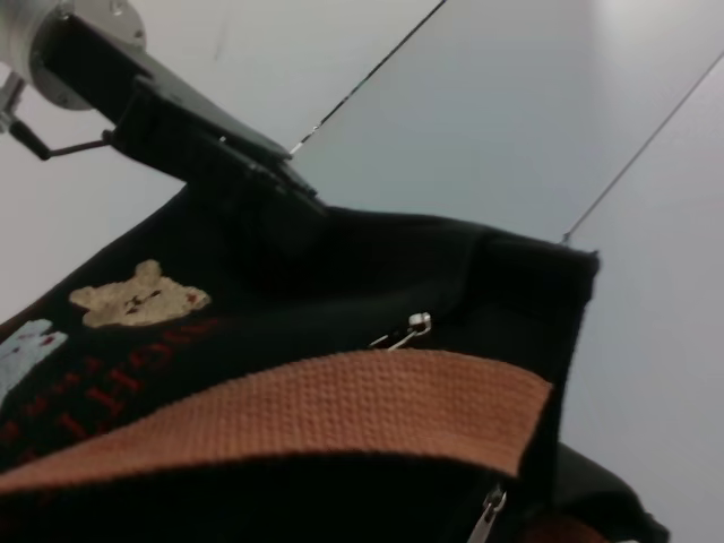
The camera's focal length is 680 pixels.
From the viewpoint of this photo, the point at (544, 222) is 70.8 cm away.
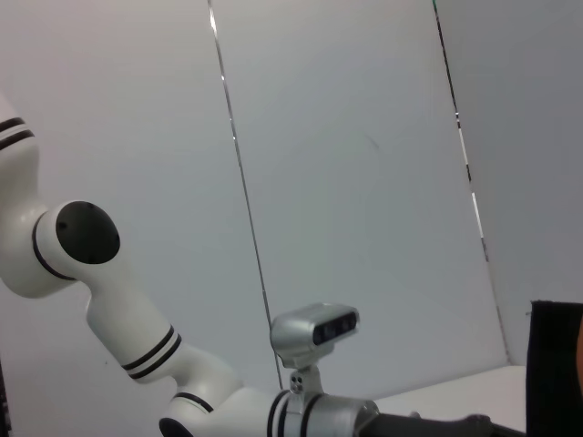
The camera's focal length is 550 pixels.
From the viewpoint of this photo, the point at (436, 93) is 96.4 cm away.
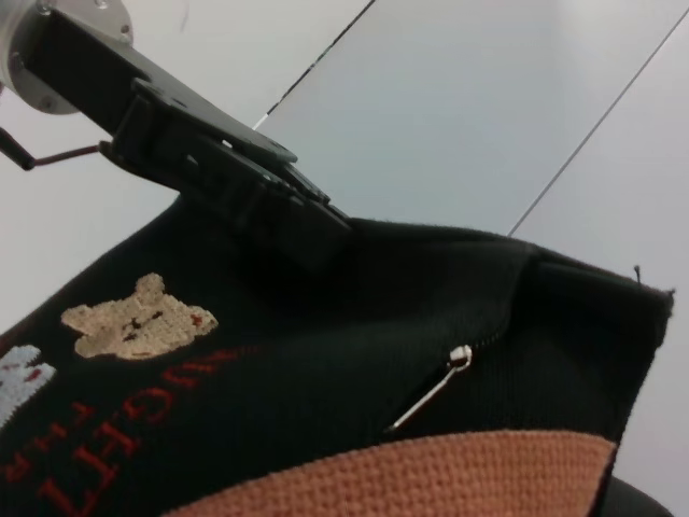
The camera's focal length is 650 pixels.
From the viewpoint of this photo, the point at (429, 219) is 69.8 cm away.
